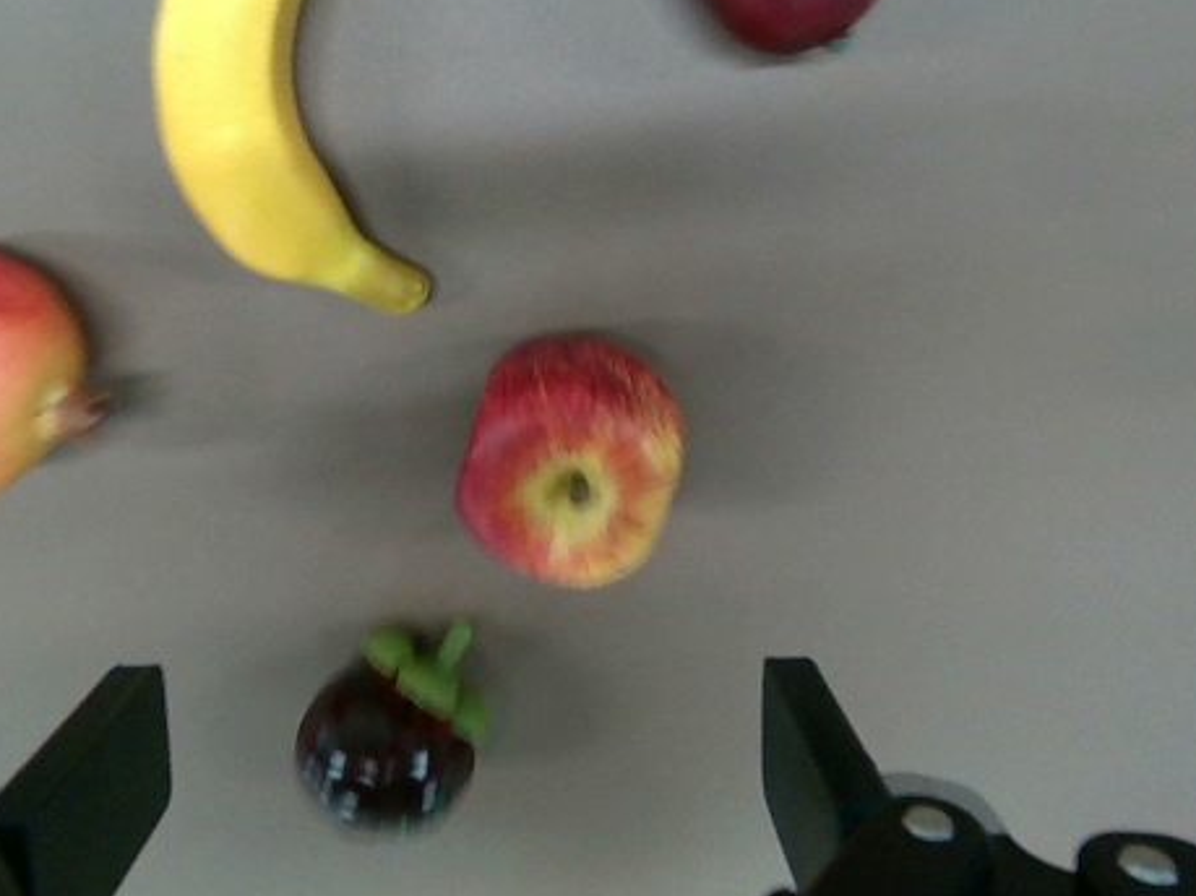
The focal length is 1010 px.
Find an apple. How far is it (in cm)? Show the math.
Position in the image: (571, 459)
Endpoints: (541, 582), (606, 343)
Size in pixels = √((606 - 541)² + (582 - 343)²) = 248 px
Physical size ≈ 7.3 cm
Distance from the camera = focal length · physical size / size in pixels = 1010 · 7.3 / 248 = 29.7 cm
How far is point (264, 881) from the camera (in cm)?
41.5
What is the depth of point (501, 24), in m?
0.305
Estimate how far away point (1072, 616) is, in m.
0.368
